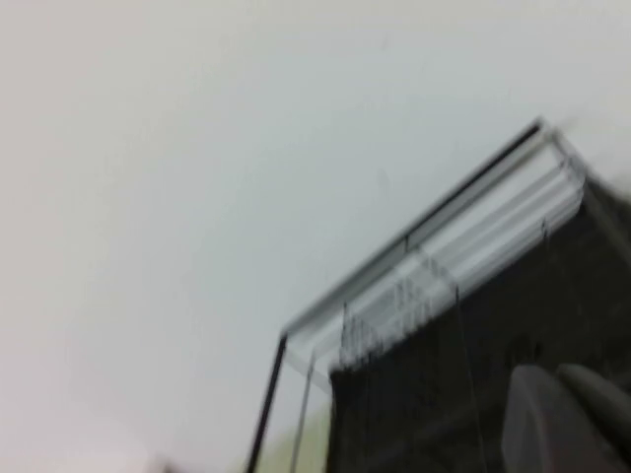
I'd like the distance from the camera to the rack @ (467,356). Tell me briefly.
Roughly 0.593 m.

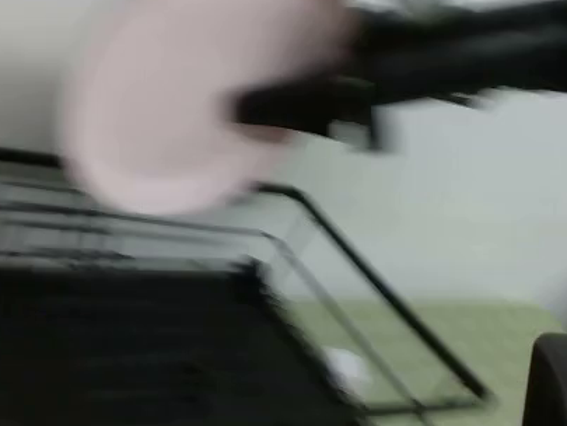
I'd like the distance from the camera to the rack @ (32,365). Tell me briefly.
Roughly 0.641 m.

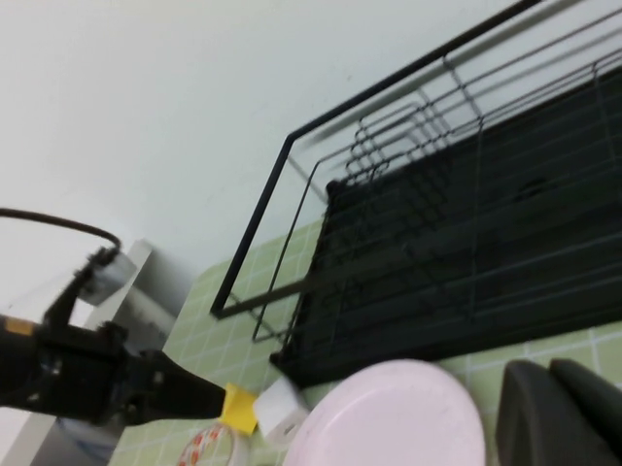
I'd like the distance from the camera to the plate @ (389,420). Tell me briefly.
Roughly 0.478 m.

